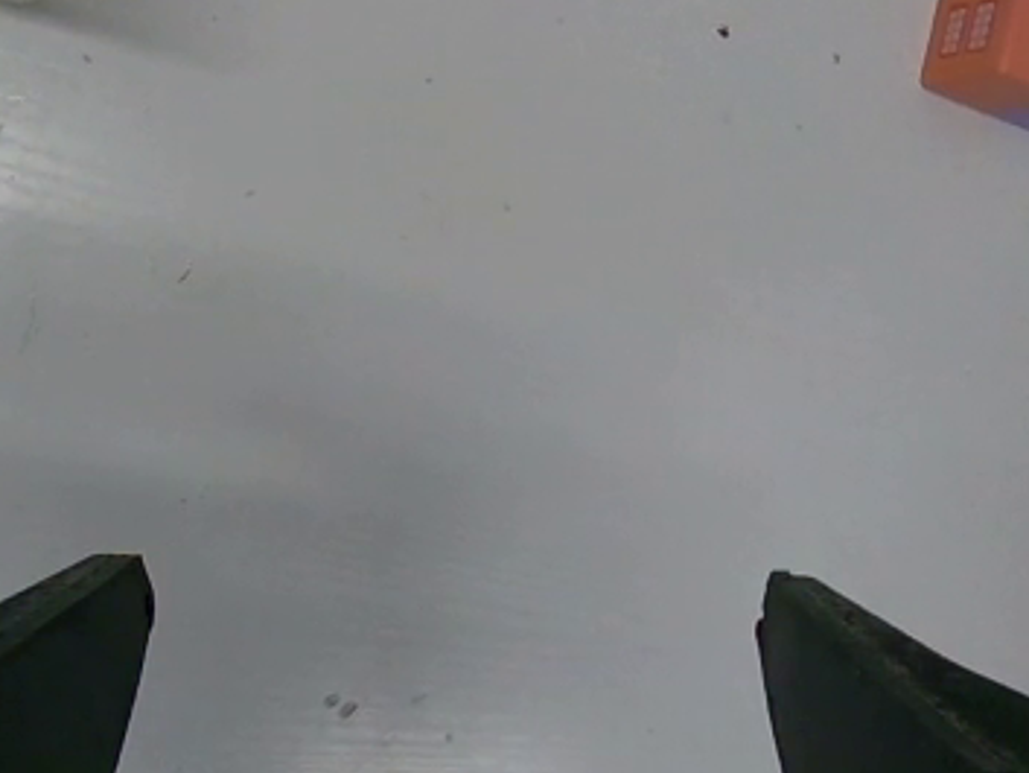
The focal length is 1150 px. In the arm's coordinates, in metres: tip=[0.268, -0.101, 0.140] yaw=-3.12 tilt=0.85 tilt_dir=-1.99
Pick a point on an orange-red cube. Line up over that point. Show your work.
Orange-red cube: at (1004, 42)
Going straight down, the gripper lands at: (225, 465)
Offset right in the picture ≈ 0.204 m
Offset up in the picture ≈ 0.109 m
Picture right, in the arm's axes = (cos(yaw), sin(yaw)) = (cos(-3.12), sin(-3.12)) = (-1.000, -0.022)
Picture up, in the arm's axes = (-sin(yaw), cos(yaw)) = (0.022, -1.000)
Move = offset right × picture right + offset up × picture up = 0.204 × (-1.000, -0.022) + 0.109 × (0.022, -1.000) = (-0.202, -0.113) m
Goal = tip + move = (0.268, -0.101) + (-0.202, -0.113) = (0.066, -0.214) m
Distance to move = √((-0.202)² + (-0.113)²) = 0.231 m
Lined up before the move (within 0.02 m)? 0.231 ≥ 0.02, so no
